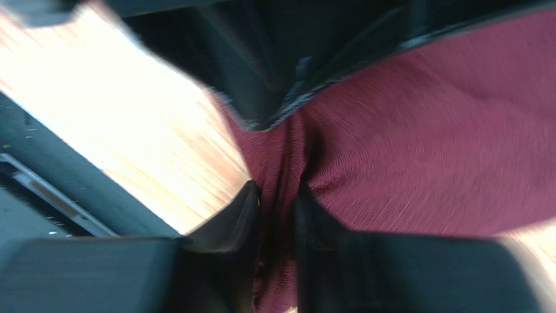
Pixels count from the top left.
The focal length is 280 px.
> How far does the TCP still need to travel forward to reach the level of the cloth seen at (418, 146)? In centimetres, please.
about 1.7 cm
> How far to the left or right of where the gripper is pointing is the cloth seen at (418, 146)? In centimetres, please.
7.7 cm right
